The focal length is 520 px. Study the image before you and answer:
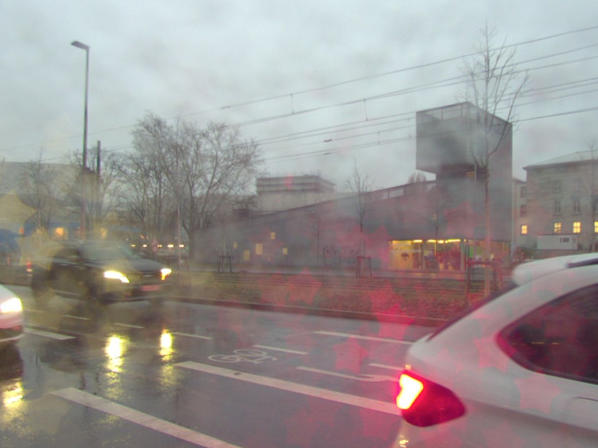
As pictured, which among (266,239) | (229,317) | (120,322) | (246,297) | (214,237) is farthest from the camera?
(214,237)

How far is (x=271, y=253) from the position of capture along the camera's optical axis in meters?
56.9

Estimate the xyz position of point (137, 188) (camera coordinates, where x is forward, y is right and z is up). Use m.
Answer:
(66.00, -20.42, 4.33)

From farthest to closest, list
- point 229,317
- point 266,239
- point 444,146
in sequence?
point 266,239
point 444,146
point 229,317

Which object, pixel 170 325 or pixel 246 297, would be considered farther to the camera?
pixel 170 325

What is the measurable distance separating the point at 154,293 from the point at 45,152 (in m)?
14.5

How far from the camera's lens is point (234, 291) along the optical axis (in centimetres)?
1661

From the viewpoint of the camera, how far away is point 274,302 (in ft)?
41.5

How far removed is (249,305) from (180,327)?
547 cm

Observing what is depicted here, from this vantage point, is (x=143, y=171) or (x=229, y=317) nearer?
(x=229, y=317)

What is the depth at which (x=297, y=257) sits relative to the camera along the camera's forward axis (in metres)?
54.2

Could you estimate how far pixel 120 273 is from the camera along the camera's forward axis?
12543 mm

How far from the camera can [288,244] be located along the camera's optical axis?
55.3 m

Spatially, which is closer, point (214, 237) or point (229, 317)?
point (229, 317)

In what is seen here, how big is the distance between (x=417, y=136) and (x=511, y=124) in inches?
1376

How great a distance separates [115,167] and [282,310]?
2290 inches

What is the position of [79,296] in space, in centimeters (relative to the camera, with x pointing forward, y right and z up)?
(1261, -531, -171)

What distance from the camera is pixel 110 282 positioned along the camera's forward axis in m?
12.4

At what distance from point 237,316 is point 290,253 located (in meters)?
43.9

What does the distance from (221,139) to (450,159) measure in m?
44.8

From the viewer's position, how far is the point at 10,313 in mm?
7767

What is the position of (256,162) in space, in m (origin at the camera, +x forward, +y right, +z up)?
(79.47, -6.42, 8.98)

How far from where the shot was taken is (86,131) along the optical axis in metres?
19.4
